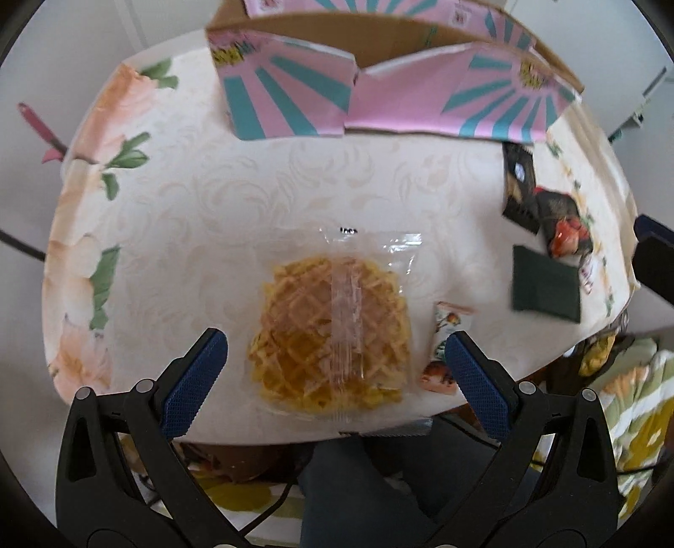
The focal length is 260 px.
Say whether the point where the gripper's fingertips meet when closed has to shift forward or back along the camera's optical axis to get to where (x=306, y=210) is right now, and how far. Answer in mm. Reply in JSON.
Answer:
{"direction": "forward", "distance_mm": 32}

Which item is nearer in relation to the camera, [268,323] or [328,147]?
[268,323]

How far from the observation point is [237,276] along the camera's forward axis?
147 mm

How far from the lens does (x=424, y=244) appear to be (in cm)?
16.1

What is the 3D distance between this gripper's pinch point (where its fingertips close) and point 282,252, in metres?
0.06

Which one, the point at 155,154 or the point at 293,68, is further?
the point at 155,154

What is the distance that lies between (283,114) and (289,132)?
0.02m

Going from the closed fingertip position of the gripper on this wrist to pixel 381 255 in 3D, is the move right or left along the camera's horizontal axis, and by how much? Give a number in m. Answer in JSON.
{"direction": "right", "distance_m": 0.027}

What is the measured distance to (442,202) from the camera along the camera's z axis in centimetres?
17.1

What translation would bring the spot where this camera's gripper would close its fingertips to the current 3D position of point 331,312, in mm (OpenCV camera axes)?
(-2, -9, -11)

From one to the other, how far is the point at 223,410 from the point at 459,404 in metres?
0.14

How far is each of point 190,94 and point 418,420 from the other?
1.102ft

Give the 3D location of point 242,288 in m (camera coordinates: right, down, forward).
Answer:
(-0.056, 0.018, 0.146)

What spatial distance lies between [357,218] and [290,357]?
94 millimetres

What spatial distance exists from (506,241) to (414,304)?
9.4cm

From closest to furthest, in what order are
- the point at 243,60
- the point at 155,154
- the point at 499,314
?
1. the point at 243,60
2. the point at 499,314
3. the point at 155,154

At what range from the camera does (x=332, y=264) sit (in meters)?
0.13

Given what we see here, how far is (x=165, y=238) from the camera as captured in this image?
0.494ft

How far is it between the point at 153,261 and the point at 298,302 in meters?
0.11

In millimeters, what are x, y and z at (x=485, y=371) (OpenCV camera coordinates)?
(49, 38, 70)

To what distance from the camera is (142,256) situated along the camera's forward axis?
0.15m

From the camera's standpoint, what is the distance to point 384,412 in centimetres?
12.9

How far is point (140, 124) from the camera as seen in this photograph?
0.592 feet

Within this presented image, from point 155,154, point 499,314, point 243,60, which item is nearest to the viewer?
point 243,60

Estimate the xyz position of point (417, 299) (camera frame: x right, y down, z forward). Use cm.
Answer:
(4.8, 2.5, 15.0)

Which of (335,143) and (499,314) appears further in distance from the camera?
(335,143)

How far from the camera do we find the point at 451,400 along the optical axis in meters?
0.13
